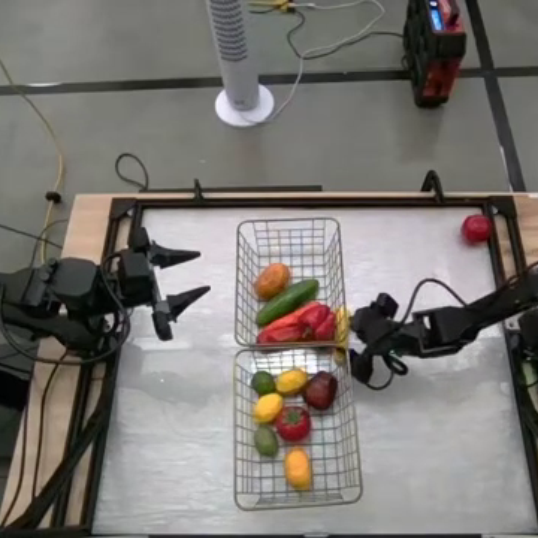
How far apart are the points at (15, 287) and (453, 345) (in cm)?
70.3
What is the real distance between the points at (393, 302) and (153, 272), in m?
0.477
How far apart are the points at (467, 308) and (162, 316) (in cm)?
48.9
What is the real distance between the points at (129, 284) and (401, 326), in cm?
43.5
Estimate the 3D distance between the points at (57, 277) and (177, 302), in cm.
17.1
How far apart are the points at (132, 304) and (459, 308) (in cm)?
53.2
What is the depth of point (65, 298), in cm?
65.4
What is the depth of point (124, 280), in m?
0.703
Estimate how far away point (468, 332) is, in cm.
79.5
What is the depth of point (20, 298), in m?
0.705
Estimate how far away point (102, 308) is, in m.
0.724
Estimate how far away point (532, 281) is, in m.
0.696
